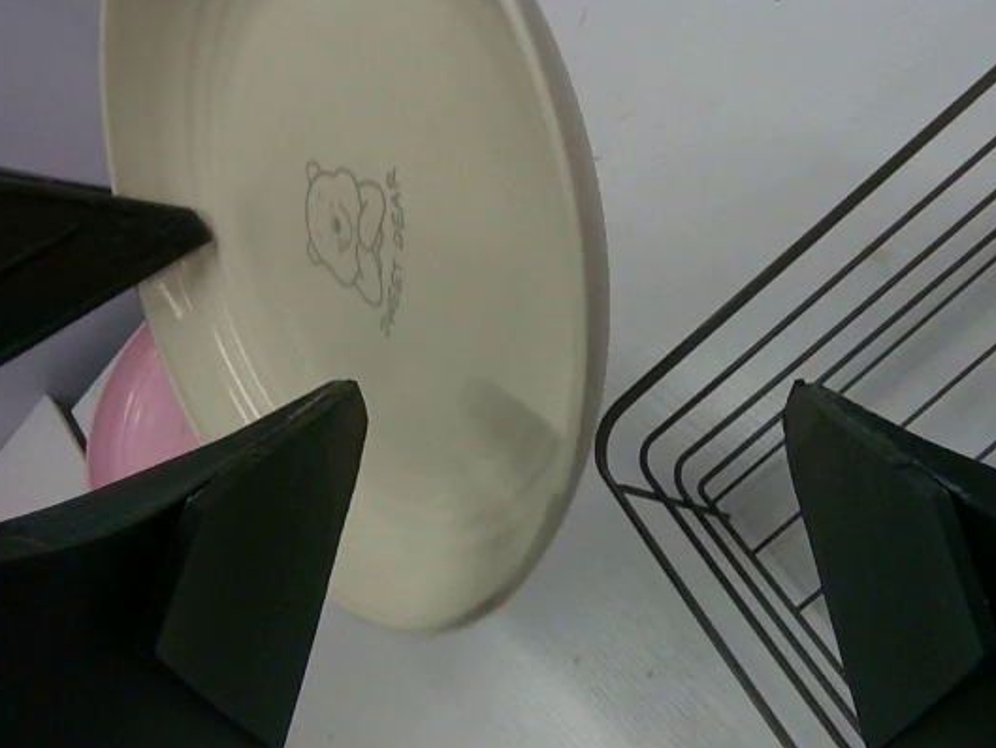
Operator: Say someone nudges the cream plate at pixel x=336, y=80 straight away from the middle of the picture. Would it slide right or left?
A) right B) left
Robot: B) left
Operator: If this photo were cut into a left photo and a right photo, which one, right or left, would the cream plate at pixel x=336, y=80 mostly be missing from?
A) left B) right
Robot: B) right
